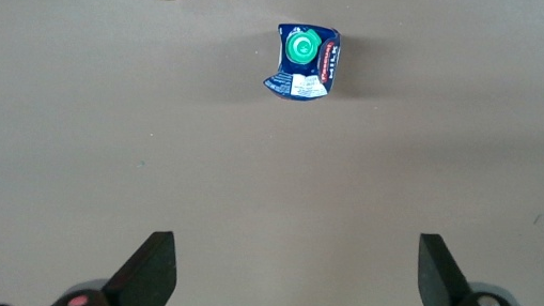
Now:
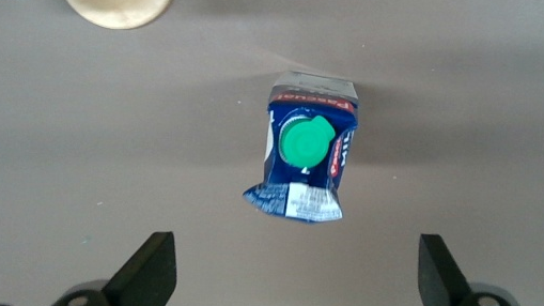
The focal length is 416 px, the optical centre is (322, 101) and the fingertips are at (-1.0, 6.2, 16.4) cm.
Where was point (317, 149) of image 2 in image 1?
[310, 51]
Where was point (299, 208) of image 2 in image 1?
[299, 90]
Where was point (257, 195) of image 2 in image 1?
[272, 80]
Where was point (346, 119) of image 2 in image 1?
[329, 33]
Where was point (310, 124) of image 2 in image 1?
[305, 35]
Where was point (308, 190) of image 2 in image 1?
[305, 79]
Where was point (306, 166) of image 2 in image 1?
[303, 63]
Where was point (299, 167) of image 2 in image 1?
[299, 63]
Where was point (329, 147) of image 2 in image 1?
[318, 49]
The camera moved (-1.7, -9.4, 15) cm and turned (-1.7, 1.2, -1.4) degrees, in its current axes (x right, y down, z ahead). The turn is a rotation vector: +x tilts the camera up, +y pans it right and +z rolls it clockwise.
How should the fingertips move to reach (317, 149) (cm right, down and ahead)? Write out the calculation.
Same point in image 1: (310, 51)
Lens distortion: small
Corrected for the turn = (310, 51) rotated by (1.7, -1.2, 1.4) degrees = (303, 38)
Parallax in y = 38 - 149 = -111 px
Pixels from centre = 38 - 101 = -63 px
Depth = (focal length * move down - pixels from centre * move ahead) / parallax = (416 * (-9.4) - (-63) * 15) / (-111) = (-3910.4 - (-945)) / (-111) = -2965.4 / (-111) = 26.7 cm
Right of the camera = (x - centre x) * depth / focal length = (317 - 322) * 26.7 / 416 = -0.3 cm
Down from the camera = (y - centre y) * depth / focal length = (149 - 101) * 26.7 / 416 = 3.1 cm
Offset = (right, down, depth) - fingertips = (-0.3, 3.1, 26.7) - (-1.0, 6.2, 16.4) = (0.7, -3.1, 10.3) cm
Between the fingers? no
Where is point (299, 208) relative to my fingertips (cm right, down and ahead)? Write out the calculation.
Same point in image 1: (299, 90)
Lens distortion: small
Corrected for the turn = (299, 90) rotated by (1.7, -1.2, 1.4) degrees = (291, 77)
Parallax in y = 77 - 208 = -131 px
Pixels from centre = 77 - 101 = -24 px
Depth = (focal length * move down - pixels from centre * move ahead) / parallax = (416 * (-9.4) - (-24) * 15) / (-131) = (-3910.4 - (-360)) / (-131) = -3550.4 / (-131) = 27.1 cm
Right of the camera = (x - centre x) * depth / focal length = (299 - 322) * 27.1 / 416 = -1.5 cm
Down from the camera = (y - centre y) * depth / focal length = (208 - 101) * 27.1 / 416 = 7.0 cm
Offset = (right, down, depth) - fingertips = (-1.5, 7.0, 27.1) - (-1.0, 6.2, 16.4) = (-0.5, 0.8, 10.7) cm
Between the fingers? no
